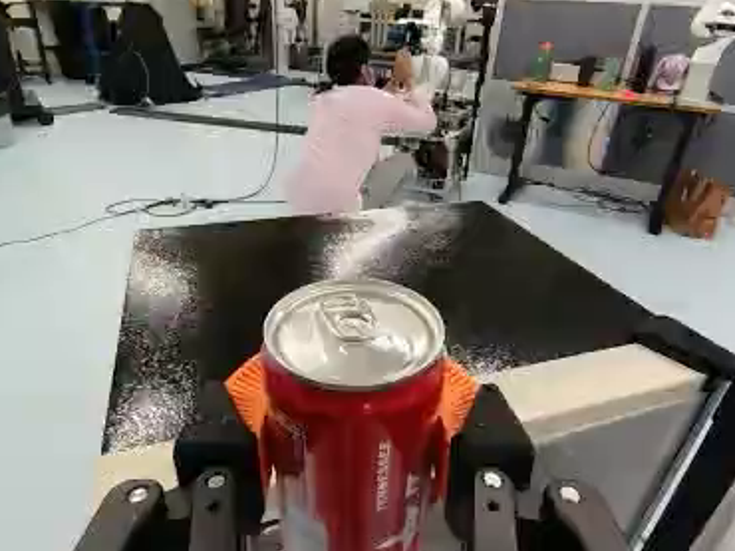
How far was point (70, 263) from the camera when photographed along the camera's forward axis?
2076mm

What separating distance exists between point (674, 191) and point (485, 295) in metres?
3.08

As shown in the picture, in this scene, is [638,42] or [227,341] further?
[638,42]

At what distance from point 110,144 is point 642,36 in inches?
151.63

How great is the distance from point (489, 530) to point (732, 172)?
385.1 cm

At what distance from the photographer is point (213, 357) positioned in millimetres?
381

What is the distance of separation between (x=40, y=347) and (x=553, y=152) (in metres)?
3.29

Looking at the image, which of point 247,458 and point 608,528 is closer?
point 608,528

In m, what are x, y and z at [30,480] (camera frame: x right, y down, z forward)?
(-0.812, 0.496, 1.121)

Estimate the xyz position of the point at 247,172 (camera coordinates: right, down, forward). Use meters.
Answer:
(-0.843, -0.723, 3.381)

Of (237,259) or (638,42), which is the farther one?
(638,42)

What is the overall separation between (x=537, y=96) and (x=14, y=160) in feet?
11.74

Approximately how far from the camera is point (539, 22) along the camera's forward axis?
319.2 centimetres

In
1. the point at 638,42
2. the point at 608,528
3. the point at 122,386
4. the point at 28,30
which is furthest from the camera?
the point at 28,30

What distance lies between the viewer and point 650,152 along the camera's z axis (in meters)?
3.18

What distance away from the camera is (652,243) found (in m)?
2.72

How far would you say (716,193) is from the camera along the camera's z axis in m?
2.74

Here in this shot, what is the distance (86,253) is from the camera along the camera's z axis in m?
2.17

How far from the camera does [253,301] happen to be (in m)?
0.46

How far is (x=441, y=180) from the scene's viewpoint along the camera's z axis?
3.07 m

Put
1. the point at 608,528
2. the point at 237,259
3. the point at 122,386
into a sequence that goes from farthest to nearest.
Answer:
the point at 237,259 → the point at 122,386 → the point at 608,528

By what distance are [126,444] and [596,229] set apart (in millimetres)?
3011

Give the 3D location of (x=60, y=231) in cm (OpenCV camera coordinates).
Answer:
(-152.6, -21.4, 235.5)
